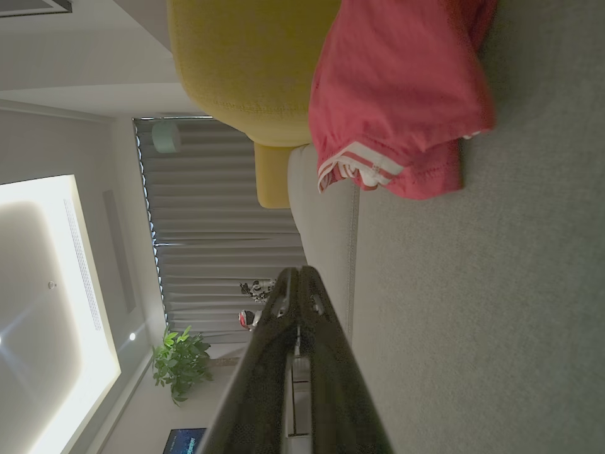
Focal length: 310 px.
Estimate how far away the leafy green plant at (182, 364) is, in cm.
355.7
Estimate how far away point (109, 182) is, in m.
3.462
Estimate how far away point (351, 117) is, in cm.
20.7
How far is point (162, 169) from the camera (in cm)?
369.5
